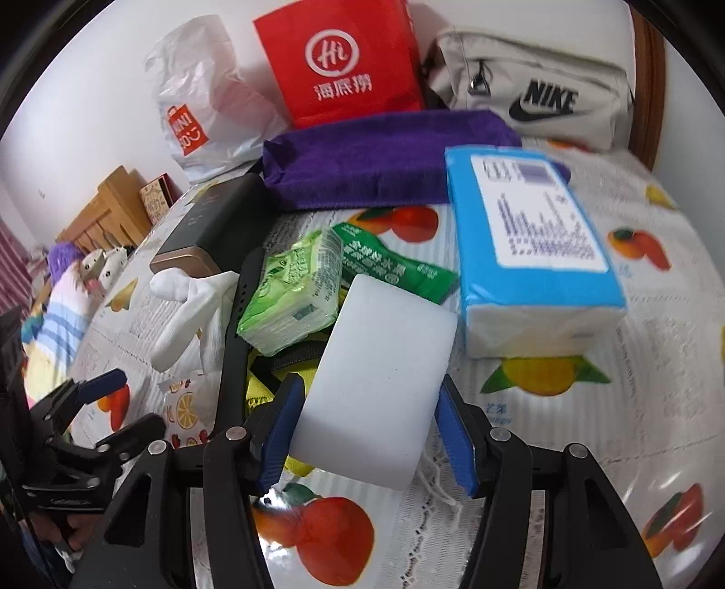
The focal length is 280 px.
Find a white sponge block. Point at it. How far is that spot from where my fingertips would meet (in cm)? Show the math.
Where the fingertips would meet: at (370, 384), depth ≈ 12.9 cm
White sponge block: at (380, 385), depth ≈ 10.3 cm
Ahead = object depth − fingertip depth = 10.3 − 12.9 = -2.6 cm
Right of the fingertips ≈ 0.4 cm
Down from the fingertips ≈ -0.7 cm
Total distance = √(ahead² + right² + down²) = √((-2.6)² + 0.4² + (-0.7)²) = 2.7 cm
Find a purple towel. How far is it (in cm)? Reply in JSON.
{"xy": [385, 158], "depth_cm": 31.3}
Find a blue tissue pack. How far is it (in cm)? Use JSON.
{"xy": [535, 244], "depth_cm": 11.8}
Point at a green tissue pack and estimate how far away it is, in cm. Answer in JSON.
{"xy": [295, 290], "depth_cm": 12.1}
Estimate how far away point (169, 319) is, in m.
0.23
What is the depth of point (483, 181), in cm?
15.5
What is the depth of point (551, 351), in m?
0.13
